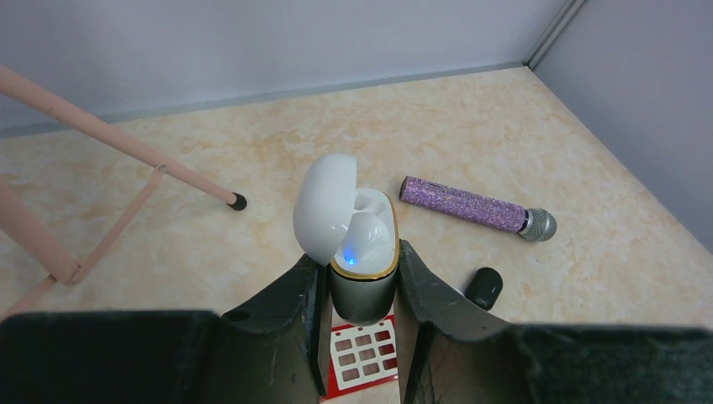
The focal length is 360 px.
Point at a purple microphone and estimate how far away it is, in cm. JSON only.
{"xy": [530, 222], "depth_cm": 52.4}
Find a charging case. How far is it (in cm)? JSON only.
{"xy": [345, 226], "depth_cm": 10.5}
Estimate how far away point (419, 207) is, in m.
0.536
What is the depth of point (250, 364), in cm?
4.3
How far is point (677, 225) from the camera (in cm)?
68.3
